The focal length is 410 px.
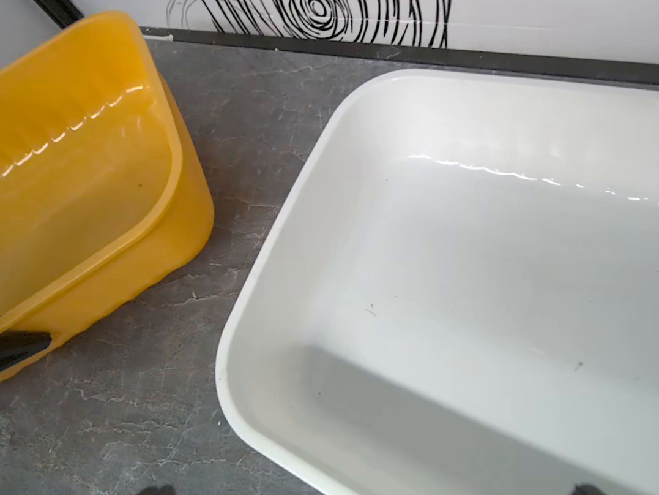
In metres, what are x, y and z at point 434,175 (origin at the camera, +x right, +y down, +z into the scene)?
(0.084, -0.052, 0.321)

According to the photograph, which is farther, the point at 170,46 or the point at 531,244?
the point at 170,46

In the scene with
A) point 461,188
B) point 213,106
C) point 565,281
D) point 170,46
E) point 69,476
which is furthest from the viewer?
point 170,46

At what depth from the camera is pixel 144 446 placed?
12.55 inches

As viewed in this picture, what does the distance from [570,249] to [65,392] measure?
16.43 inches

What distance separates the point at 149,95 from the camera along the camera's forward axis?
17.70 inches

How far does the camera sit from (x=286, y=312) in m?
0.28

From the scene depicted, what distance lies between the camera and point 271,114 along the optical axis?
0.43 m

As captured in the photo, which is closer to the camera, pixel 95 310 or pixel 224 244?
pixel 95 310

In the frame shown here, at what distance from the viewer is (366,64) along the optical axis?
41.4cm

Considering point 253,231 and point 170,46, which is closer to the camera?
point 253,231

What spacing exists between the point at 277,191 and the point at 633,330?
291 millimetres

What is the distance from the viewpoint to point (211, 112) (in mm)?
463

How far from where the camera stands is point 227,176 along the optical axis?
1.348 feet

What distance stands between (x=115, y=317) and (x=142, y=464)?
0.417ft

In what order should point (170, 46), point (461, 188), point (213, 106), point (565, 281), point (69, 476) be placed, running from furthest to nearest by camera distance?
point (170, 46) > point (213, 106) > point (69, 476) > point (461, 188) > point (565, 281)

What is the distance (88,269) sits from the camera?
0.28 meters

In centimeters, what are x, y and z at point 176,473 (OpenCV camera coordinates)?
(-10.9, 15.3, 30.0)

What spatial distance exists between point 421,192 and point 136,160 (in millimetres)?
293

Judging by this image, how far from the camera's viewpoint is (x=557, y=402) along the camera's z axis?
228 millimetres

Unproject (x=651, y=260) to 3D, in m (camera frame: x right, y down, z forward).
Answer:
(0.205, 0.008, 0.241)

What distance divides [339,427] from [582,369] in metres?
0.16

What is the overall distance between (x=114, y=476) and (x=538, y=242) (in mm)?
350
